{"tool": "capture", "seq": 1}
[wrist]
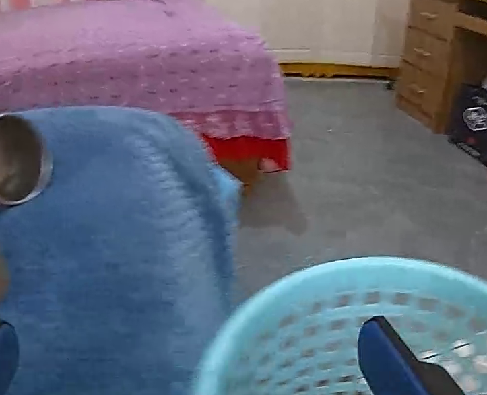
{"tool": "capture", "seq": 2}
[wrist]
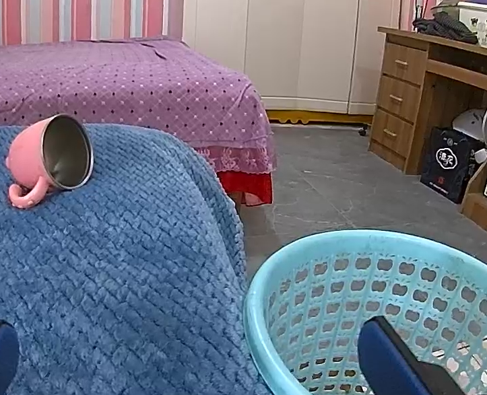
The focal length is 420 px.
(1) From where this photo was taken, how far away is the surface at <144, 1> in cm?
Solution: 272.6 centimetres
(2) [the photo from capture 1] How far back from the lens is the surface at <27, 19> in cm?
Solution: 160.6 centimetres
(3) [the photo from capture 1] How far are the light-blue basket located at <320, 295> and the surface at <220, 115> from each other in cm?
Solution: 86.1 centimetres
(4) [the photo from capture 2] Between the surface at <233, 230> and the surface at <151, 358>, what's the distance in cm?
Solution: 31.9 centimetres
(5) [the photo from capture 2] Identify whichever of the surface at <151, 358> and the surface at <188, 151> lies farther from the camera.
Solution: the surface at <188, 151>
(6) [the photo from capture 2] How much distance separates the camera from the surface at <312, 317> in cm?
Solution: 38.5 centimetres
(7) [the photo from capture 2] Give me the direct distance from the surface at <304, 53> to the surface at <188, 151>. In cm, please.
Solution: 227.1 centimetres
